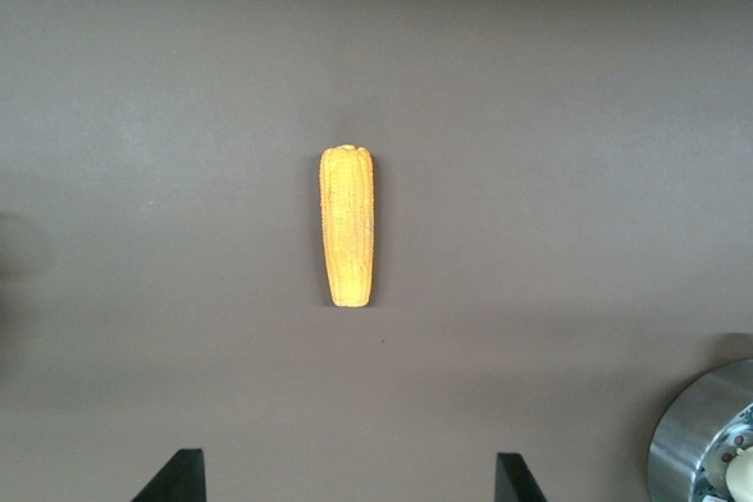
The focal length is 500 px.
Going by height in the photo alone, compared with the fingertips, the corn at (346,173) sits higher.
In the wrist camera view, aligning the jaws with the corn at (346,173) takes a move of 1.0 inches left and 5.0 inches up.
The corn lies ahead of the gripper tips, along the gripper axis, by 12.3 inches.
